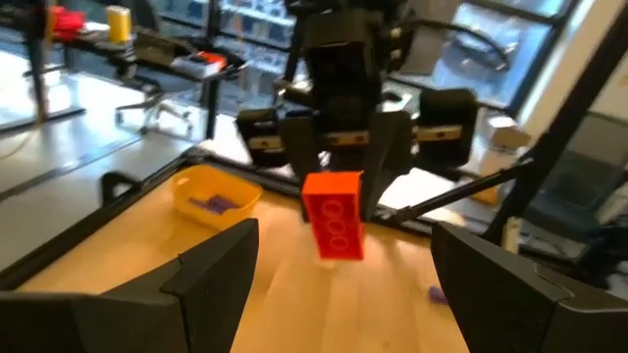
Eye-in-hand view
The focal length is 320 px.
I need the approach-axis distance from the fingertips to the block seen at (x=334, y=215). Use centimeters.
8.8 cm.

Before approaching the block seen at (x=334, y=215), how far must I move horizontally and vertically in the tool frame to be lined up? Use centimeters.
Right 0.1 cm, down 3.6 cm.

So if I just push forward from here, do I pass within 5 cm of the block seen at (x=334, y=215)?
Yes.

